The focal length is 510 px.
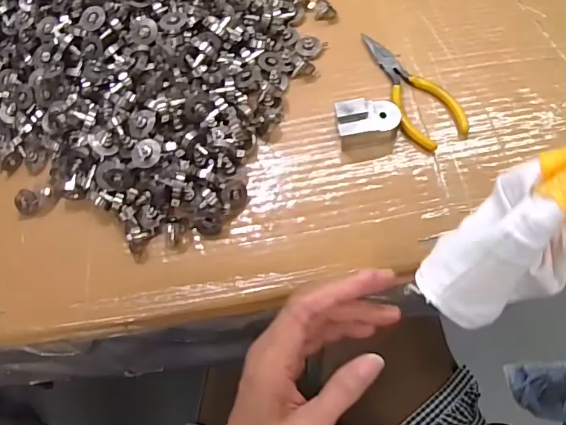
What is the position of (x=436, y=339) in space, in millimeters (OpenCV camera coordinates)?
(168, 143, 530)

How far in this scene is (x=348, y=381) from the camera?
0.269m

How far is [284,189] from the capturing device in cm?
36.8

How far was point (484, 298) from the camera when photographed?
0.257m

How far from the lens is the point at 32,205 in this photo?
1.245ft

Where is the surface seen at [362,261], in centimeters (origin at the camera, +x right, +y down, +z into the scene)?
(5.4, 3.4, 34.5)

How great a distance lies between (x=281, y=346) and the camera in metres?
0.269

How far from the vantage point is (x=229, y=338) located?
1.196 ft

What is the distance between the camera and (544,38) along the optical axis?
0.393m

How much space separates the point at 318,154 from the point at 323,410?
18.8 cm

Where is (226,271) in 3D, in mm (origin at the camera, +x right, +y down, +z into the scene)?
(-39, 41, 350)

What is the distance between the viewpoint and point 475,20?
1.346ft

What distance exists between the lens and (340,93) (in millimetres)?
395
